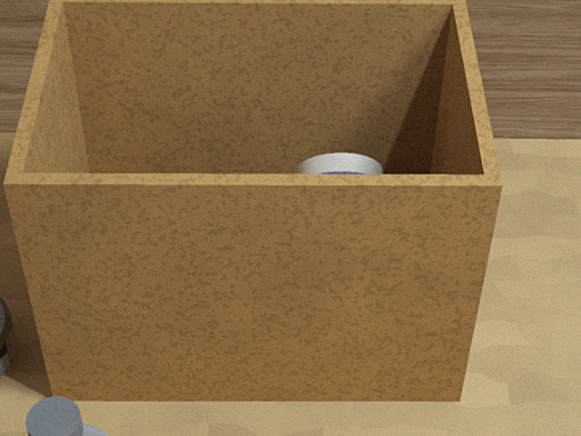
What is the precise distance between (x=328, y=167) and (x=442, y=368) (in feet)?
0.559

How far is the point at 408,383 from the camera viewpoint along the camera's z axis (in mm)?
821

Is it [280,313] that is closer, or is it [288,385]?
[280,313]

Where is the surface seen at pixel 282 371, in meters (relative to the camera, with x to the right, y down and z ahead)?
(-0.006, 0.110, 0.810)

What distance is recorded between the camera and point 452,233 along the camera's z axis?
27.98 inches

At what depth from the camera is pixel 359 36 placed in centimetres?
83.5

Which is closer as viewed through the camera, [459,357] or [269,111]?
[459,357]

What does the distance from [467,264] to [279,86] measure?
226 millimetres

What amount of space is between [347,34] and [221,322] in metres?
0.234

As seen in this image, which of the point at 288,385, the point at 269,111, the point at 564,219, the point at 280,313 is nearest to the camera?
the point at 280,313

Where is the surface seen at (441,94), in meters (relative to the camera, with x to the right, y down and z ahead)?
(0.116, -0.095, 0.869)

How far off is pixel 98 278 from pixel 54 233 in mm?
48

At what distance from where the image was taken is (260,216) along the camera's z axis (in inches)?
27.51

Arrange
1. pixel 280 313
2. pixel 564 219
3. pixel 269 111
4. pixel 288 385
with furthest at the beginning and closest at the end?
pixel 564 219 > pixel 269 111 > pixel 288 385 > pixel 280 313

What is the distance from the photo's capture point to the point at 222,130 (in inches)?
35.39

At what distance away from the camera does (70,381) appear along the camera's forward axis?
81.6 centimetres

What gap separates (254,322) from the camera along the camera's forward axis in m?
0.771

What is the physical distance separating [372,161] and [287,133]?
0.265 feet

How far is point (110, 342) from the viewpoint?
78.6 centimetres

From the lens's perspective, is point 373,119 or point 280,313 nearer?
point 280,313

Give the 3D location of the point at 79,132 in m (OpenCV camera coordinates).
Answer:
(-0.165, -0.067, 0.882)

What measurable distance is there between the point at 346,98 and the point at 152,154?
0.165 metres

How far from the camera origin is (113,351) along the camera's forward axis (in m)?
0.793
